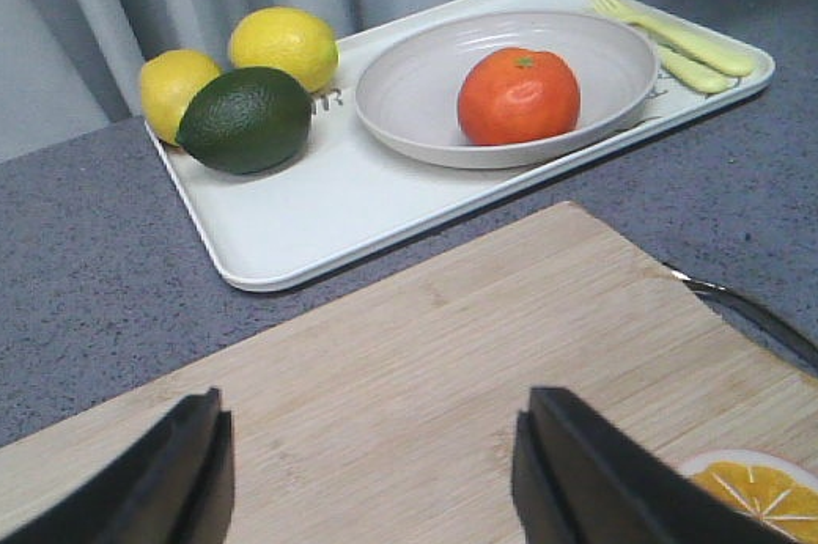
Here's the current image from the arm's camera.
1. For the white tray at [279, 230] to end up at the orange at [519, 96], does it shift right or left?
right
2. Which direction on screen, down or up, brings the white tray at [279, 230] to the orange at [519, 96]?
up
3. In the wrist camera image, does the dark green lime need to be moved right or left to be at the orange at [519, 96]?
right
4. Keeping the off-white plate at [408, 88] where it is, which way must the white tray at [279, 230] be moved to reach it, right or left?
right
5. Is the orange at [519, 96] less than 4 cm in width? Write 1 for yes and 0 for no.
0
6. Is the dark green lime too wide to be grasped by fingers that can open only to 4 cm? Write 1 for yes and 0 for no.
1
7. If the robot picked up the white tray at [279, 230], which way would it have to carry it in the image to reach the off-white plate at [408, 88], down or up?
up
